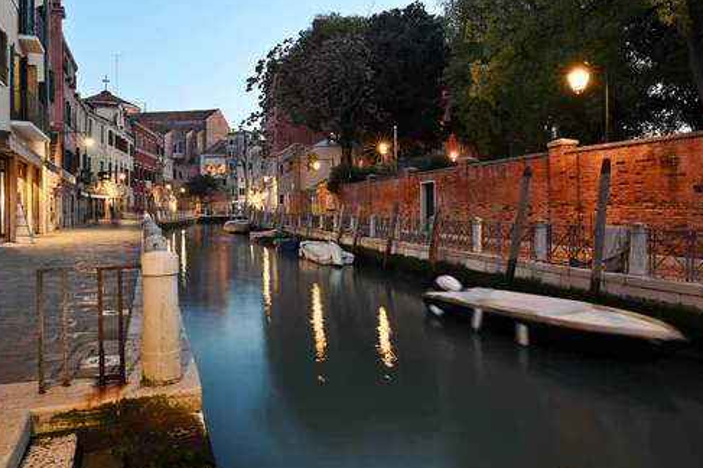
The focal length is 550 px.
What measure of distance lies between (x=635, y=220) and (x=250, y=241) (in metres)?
25.7

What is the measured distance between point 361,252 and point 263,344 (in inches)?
509

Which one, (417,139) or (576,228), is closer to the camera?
(576,228)

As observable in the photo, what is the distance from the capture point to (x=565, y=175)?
13912mm

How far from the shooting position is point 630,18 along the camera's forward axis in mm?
16008

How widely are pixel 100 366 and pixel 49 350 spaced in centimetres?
136

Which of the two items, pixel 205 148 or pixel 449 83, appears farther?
pixel 205 148

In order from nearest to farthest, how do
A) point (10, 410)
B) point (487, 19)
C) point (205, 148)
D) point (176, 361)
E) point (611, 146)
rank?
point (10, 410)
point (176, 361)
point (611, 146)
point (487, 19)
point (205, 148)

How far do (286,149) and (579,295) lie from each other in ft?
116

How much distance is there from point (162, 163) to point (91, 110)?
929 inches

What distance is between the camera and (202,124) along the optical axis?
72.9 metres

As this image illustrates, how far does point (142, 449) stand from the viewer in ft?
10.7

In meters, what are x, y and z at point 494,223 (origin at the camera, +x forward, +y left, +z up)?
(15.31, -3.90, 0.30)

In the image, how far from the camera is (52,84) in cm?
2382

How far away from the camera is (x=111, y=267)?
136 inches

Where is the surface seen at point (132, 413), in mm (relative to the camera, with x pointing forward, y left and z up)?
(3304, 1346, -1102)

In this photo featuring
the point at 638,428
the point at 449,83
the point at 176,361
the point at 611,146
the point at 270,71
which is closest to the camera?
the point at 176,361

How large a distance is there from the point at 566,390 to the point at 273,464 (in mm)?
3980

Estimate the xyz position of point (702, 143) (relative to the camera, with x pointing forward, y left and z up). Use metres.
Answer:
(10.79, -6.64, 1.71)

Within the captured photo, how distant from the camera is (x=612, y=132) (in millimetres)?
19514

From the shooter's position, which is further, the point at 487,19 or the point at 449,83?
the point at 449,83

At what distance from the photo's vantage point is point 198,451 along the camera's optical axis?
3.43 meters

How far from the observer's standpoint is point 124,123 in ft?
149
